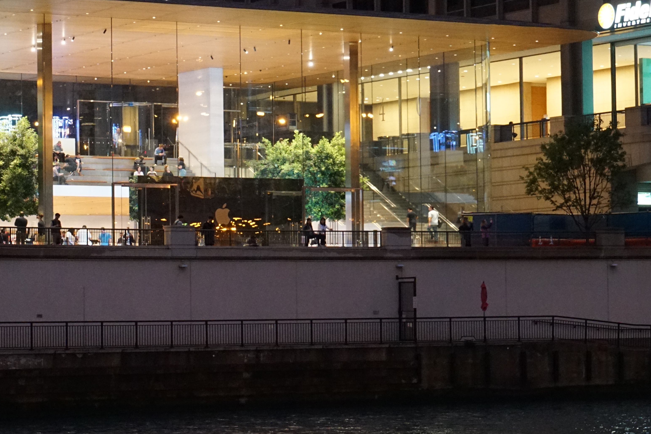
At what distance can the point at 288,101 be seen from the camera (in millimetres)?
64342

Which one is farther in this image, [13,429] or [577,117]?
[577,117]

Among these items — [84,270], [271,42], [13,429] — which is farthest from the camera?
[271,42]

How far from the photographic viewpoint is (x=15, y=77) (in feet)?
190

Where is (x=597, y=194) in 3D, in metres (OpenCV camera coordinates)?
(11.09, -0.91, 65.79)

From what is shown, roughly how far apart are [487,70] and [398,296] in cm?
1602

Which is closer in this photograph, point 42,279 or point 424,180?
point 42,279

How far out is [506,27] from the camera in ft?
210

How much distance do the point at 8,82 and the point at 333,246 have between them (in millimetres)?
13900

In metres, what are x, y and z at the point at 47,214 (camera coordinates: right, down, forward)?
(-9.86, -0.10, 56.66)

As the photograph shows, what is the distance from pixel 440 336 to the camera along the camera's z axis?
53.6m

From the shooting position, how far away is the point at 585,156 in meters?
65.6

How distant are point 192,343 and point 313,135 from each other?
1705 centimetres

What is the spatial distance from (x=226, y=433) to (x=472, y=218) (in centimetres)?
2014

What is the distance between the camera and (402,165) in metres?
64.4

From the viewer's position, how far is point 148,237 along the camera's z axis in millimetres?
51744

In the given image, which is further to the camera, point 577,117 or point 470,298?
point 577,117

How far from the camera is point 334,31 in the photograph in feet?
203

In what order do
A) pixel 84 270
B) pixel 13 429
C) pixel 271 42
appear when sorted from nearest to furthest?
pixel 13 429, pixel 84 270, pixel 271 42

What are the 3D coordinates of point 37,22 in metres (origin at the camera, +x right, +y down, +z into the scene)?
(-10.35, -6.99, 57.37)

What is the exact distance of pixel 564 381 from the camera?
167ft

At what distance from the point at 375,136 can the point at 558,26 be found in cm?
979

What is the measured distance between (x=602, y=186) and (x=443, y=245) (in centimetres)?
1441
